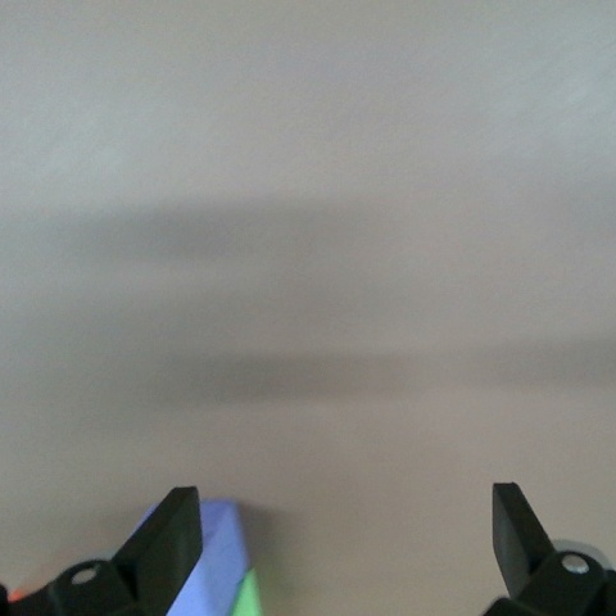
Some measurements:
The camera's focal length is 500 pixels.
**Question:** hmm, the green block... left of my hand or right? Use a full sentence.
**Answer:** Relative to the gripper, the green block is on the left.

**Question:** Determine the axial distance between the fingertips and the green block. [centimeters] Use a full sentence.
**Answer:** The remaining forward travel before the fingers are even with the green block is 17.2 cm.

